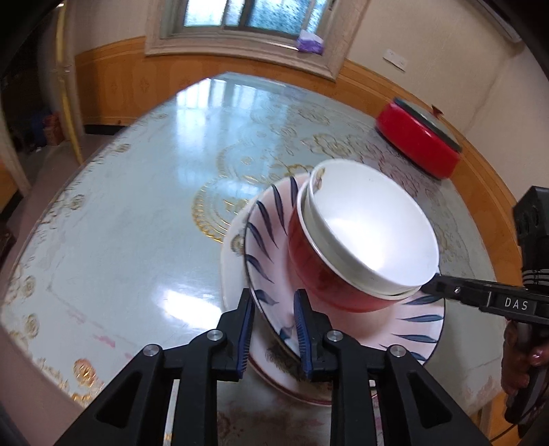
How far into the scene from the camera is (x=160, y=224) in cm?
18.5

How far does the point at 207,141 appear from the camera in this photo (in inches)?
11.33

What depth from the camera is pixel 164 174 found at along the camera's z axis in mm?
226

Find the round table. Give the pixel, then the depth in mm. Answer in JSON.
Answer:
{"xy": [144, 220], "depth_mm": 183}

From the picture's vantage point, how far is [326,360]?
0.230ft

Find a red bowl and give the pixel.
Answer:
(319, 271)

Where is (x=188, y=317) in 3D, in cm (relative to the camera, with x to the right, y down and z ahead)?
(-6.4, 6.0, 14.5)

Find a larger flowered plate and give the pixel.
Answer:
(271, 374)

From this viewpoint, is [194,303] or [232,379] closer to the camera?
[232,379]

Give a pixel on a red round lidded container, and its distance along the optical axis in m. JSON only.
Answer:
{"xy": [419, 137], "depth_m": 0.443}

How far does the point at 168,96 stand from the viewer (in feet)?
4.01

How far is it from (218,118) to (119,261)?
32.1cm

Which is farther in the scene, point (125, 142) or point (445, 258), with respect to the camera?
point (445, 258)

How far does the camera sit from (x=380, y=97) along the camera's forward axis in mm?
1054

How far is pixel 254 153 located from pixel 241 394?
294 mm

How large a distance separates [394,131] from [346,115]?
0.21 meters

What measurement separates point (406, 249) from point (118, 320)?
23.9 cm

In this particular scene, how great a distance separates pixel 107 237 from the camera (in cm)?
15.9

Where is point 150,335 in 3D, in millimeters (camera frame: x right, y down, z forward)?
(-91, 72, 126)

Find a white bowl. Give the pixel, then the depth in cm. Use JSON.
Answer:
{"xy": [371, 226], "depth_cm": 16.7}

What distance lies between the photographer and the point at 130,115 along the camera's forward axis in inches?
52.42

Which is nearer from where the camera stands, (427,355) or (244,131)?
(427,355)
